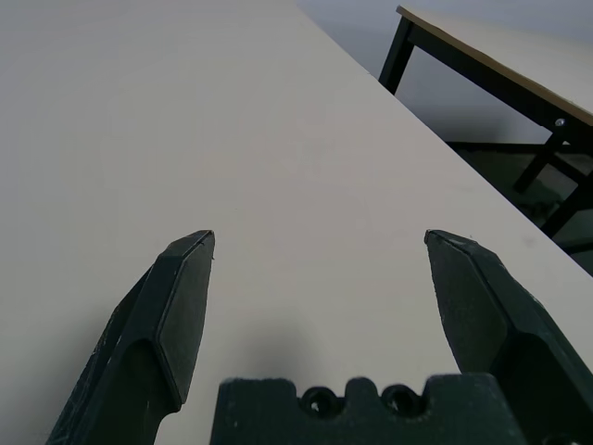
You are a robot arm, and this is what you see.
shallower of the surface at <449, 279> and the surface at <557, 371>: The surface at <557, 371>.
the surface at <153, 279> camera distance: 4in.
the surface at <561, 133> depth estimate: 29in.
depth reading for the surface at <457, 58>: 37in.
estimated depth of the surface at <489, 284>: 3in.
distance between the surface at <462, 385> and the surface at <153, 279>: 3in.
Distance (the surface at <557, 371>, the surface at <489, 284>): 1in.
